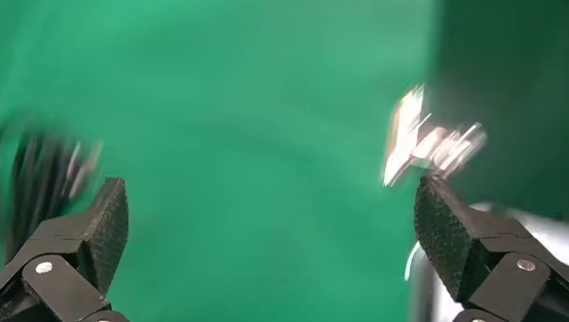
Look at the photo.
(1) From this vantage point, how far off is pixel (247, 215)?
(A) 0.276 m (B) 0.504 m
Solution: A
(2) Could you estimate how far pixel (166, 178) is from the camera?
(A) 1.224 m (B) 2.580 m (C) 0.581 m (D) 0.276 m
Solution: D
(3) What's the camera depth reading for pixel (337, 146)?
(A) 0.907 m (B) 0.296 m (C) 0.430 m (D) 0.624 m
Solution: B
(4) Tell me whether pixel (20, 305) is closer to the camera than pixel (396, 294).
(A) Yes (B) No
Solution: A
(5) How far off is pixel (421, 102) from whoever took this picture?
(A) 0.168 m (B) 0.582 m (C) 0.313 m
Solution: C
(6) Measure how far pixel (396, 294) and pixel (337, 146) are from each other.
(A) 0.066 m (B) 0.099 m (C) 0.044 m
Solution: B
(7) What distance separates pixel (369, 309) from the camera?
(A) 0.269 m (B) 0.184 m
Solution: A
